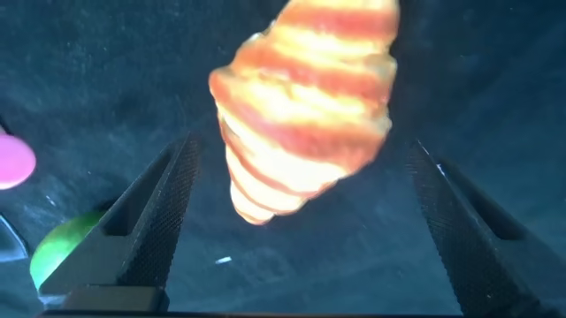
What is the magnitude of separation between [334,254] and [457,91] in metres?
0.145

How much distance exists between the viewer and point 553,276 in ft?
0.221

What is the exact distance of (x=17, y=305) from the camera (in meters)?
0.362

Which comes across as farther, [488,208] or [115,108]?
[115,108]

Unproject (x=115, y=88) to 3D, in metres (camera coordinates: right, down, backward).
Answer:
(-0.092, -0.041, -0.159)

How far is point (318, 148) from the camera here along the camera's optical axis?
0.381 ft

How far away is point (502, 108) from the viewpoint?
13.9cm

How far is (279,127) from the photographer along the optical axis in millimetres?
112

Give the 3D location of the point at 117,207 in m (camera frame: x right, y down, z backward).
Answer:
(-0.051, 0.014, -0.088)

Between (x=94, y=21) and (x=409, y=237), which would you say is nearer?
(x=94, y=21)

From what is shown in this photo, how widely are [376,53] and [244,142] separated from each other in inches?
2.52

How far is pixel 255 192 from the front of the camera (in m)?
0.145

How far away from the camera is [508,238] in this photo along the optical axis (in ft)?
0.256

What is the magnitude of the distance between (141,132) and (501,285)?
0.180m

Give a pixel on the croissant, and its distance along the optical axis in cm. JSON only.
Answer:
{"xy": [304, 115], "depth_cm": 11.1}

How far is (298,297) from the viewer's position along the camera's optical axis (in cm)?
27.5

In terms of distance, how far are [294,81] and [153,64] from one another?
3.32 inches

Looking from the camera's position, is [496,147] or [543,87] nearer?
[543,87]
